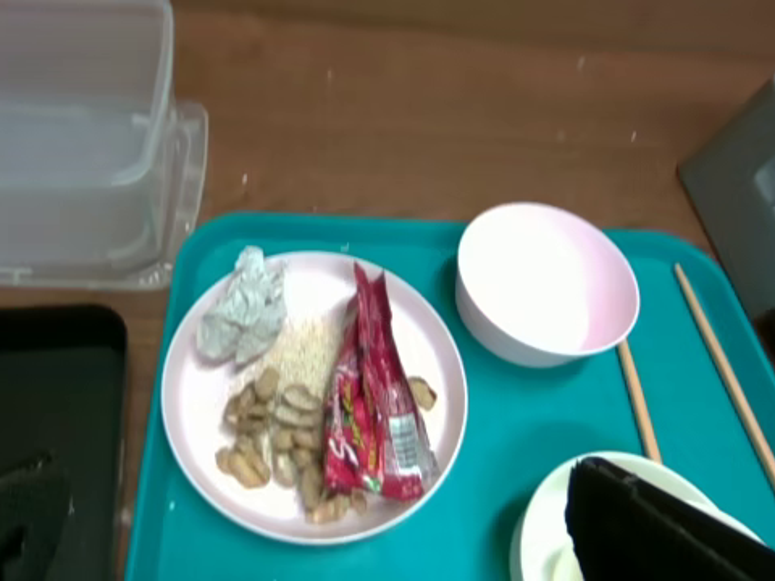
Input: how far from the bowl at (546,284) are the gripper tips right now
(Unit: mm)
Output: approx 341 millimetres
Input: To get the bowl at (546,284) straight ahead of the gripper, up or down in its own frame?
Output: It's down.
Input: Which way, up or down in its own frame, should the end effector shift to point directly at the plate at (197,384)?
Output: It's down.
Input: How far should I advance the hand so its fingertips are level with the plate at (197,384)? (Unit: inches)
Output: 7.8 inches in the pointing direction.
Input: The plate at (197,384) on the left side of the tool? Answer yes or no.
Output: Yes
